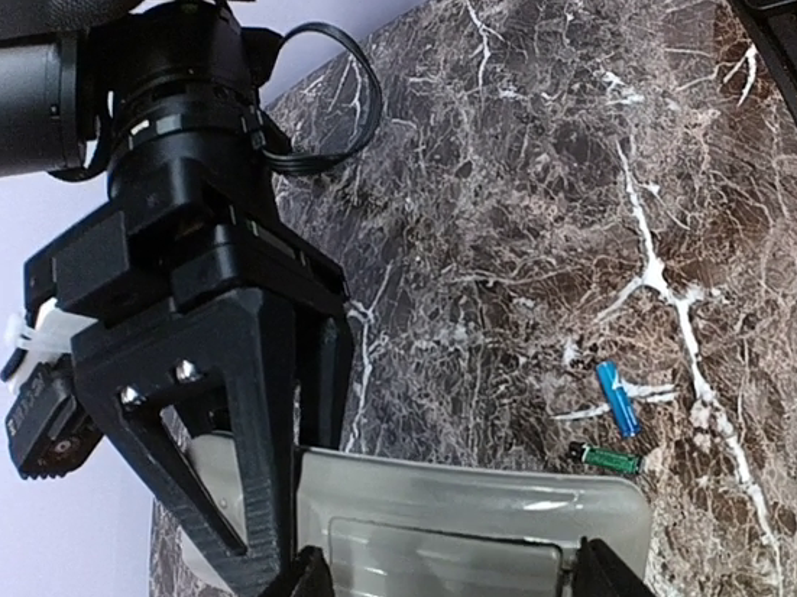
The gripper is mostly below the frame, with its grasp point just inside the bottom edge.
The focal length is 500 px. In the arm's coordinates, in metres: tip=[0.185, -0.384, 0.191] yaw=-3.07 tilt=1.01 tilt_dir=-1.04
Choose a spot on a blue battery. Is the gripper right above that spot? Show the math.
Blue battery: at (606, 372)
Where the gripper would land: (485, 563)
Offset right in the picture ≈ -0.012 m (measured parallel to the ground, though from here the point appears right of the landing spot)
Offset up in the picture ≈ 0.086 m
Picture right, in the arm's axes = (cos(yaw), sin(yaw)) = (cos(-3.07), sin(-3.07)) = (-0.997, -0.072)
Picture up, in the arm's axes = (-sin(yaw), cos(yaw)) = (0.072, -0.997)
Move = offset right × picture right + offset up × picture up = -0.012 × (-0.997, -0.072) + 0.086 × (0.072, -0.997) = (0.018, -0.085) m
Goal = tip + move = (0.185, -0.384) + (0.018, -0.085) = (0.203, -0.469) m
Length of the move = √(0.018² + (-0.085)²) = 0.087 m
Lined up (within 0.02 m)? 0.087 ≥ 0.02, so no
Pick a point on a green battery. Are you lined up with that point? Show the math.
Green battery: at (625, 463)
Where the gripper would land: (485, 563)
Offset right in the picture ≈ -0.007 m (measured parallel to the ground, though from here the point appears right of the landing spot)
Offset up in the picture ≈ 0.035 m
Picture right, in the arm's axes = (cos(yaw), sin(yaw)) = (cos(-3.07), sin(-3.07)) = (-0.997, -0.072)
Picture up, in the arm's axes = (-sin(yaw), cos(yaw)) = (0.072, -0.997)
Move = offset right × picture right + offset up × picture up = -0.007 × (-0.997, -0.072) + 0.035 × (0.072, -0.997) = (0.009, -0.034) m
Goal = tip + move = (0.185, -0.384) + (0.009, -0.034) = (0.194, -0.418) m
Length of the move = √(0.009² + (-0.034)²) = 0.035 m
Lined up (within 0.02 m)? 0.035 ≥ 0.02, so no
